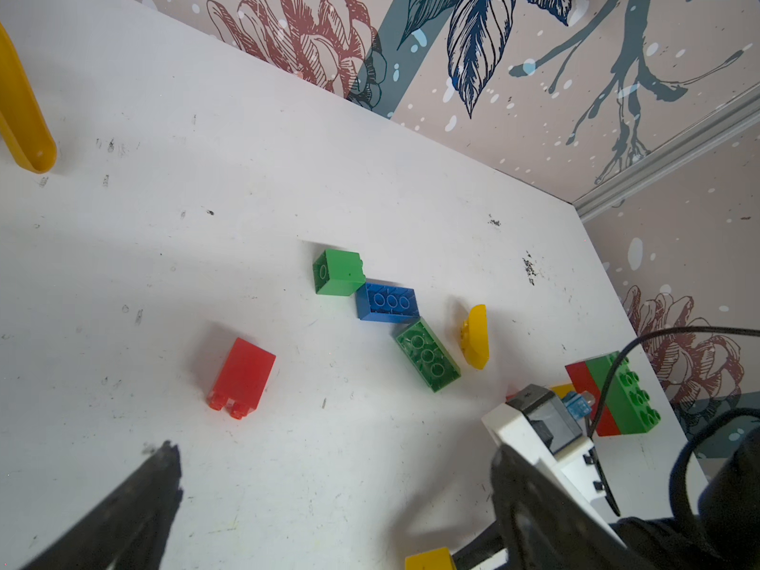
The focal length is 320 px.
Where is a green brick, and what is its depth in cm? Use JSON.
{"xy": [422, 347], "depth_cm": 32.5}
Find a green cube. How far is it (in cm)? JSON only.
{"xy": [634, 414], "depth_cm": 28.0}
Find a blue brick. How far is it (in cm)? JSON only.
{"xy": [387, 303], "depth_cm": 32.6}
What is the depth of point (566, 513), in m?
0.07
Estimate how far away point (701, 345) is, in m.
0.58
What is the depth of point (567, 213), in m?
0.72
